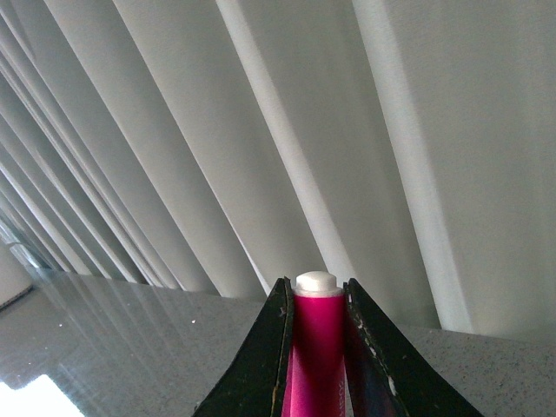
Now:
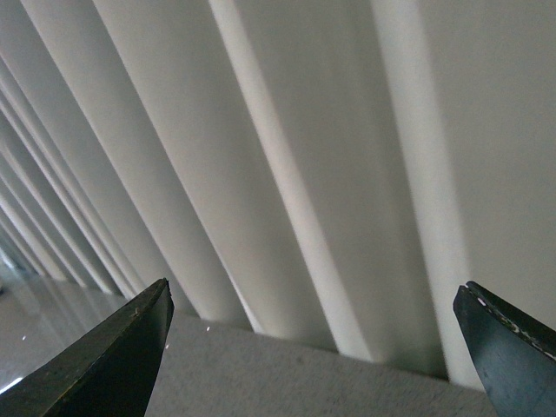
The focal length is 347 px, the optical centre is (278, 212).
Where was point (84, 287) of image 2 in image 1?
[109, 278]
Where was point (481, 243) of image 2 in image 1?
[454, 204]
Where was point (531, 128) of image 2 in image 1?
[486, 108]
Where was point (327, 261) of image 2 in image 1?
[332, 231]
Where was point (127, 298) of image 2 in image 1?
[153, 285]
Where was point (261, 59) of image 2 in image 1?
[269, 64]
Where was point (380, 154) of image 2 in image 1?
[371, 137]
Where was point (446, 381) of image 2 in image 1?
[439, 329]
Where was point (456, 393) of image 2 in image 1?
[446, 336]
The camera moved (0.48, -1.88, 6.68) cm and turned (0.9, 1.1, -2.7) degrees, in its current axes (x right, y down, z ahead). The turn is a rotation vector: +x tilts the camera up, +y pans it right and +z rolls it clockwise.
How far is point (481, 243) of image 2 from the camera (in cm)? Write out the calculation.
Match in image 1: (454, 204)
Lens distortion: small
Corrected for the turn = (454, 204) rotated by (-0.9, -1.1, 2.7) degrees = (446, 218)
Disparity in x = 446 − 481 = -35 px
Pixels from centre = 446 − 278 = 168 px
Depth = (focal length × move right − pixels from centre × move ahead) / disparity = (347 × 0.48 − 168 × 6.68) / (-35) = (166.56 − 1122.24) / (-35) = -955.68 / (-35) = 27.3 cm
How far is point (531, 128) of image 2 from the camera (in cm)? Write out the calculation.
Match in image 1: (486, 108)
Lens distortion: small
Corrected for the turn = (486, 108) rotated by (-0.9, -1.1, 2.7) degrees = (481, 125)
Disparity in x = 481 − 531 = -50 px
Pixels from centre = 481 − 278 = 203 px
Depth = (focal length × move right − pixels from centre × move ahead) / disparity = (347 × 0.48 − 203 × 6.68) / (-50) = (166.56 − 1356.04) / (-50) = -1189.48 / (-50) = 23.8 cm
